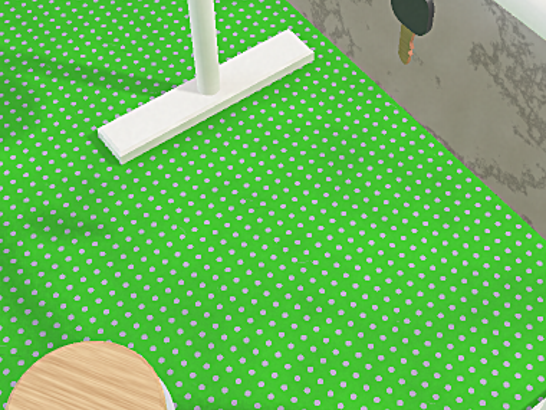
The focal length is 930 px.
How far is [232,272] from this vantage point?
0.567m

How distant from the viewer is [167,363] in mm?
532

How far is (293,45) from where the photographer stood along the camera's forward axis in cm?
66.4

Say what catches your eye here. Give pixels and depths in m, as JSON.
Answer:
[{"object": "key", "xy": [411, 13], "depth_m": 0.397}]

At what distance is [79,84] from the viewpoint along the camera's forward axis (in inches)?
26.00

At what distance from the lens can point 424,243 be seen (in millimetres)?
577
